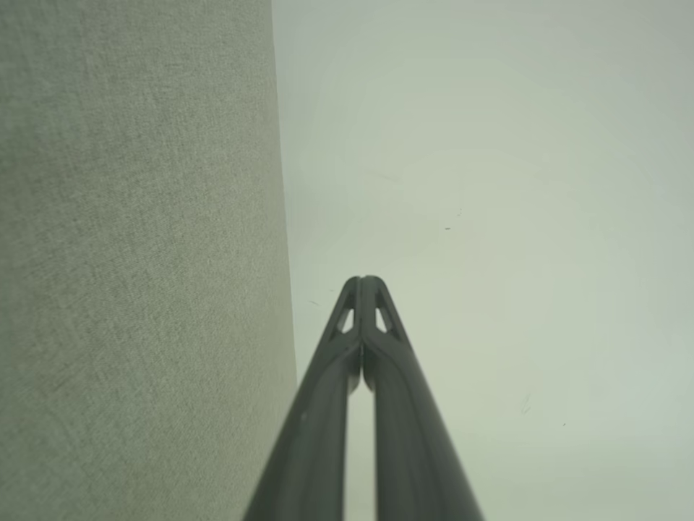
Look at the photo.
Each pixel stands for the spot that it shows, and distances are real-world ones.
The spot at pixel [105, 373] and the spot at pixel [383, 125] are 0.48 metres apart.
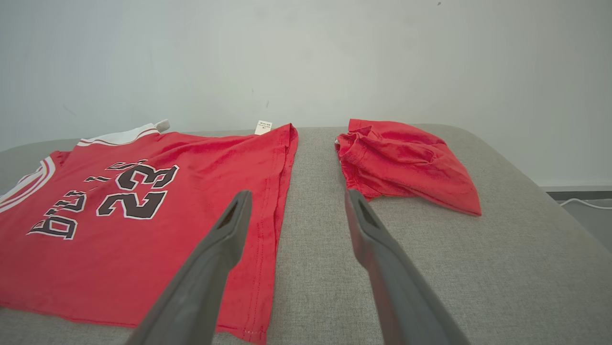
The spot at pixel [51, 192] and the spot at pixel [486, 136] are 0.89 metres apart.
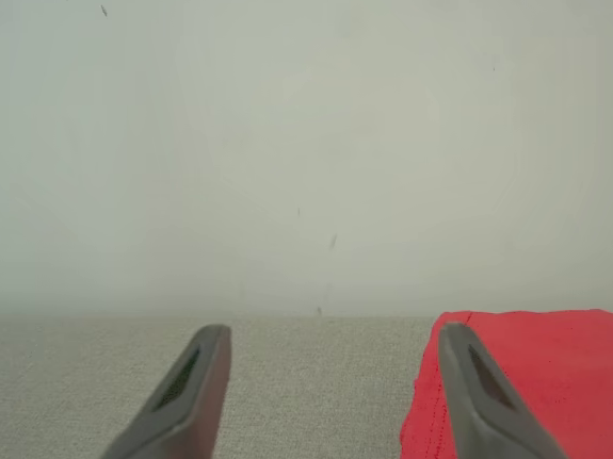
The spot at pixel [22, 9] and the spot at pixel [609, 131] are 0.54 metres apart.
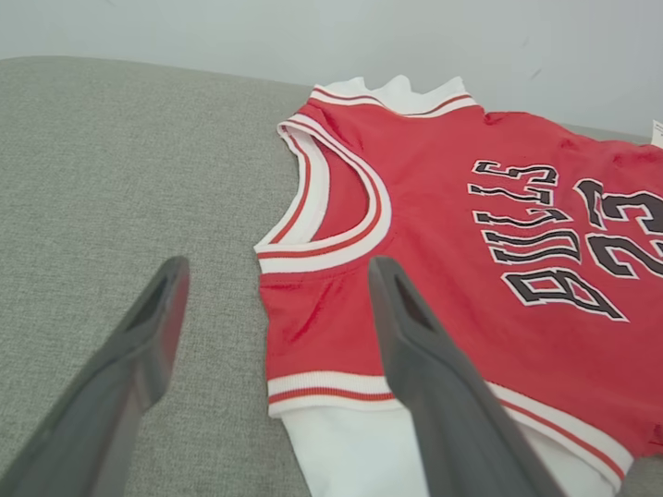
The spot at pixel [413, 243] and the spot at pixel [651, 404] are 0.13 metres apart.
